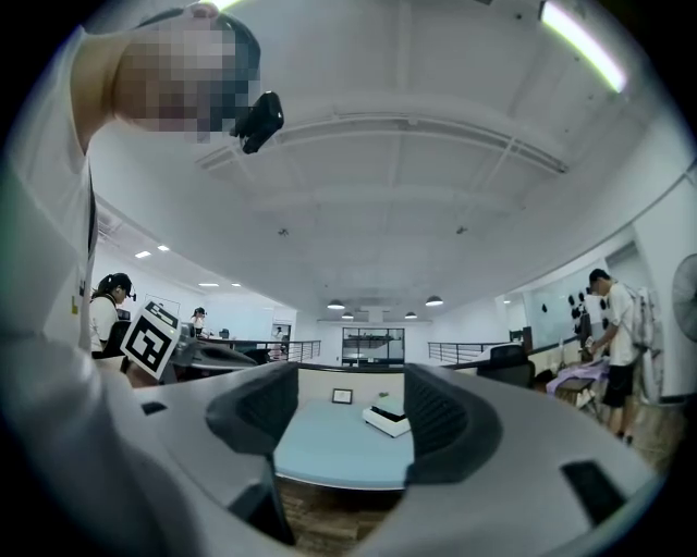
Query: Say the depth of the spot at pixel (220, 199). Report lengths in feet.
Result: Approximately 7.1ft.
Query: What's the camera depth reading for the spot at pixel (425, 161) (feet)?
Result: 6.5ft or so.
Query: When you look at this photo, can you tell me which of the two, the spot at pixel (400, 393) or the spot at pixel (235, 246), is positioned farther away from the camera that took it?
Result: Probably the spot at pixel (235, 246).
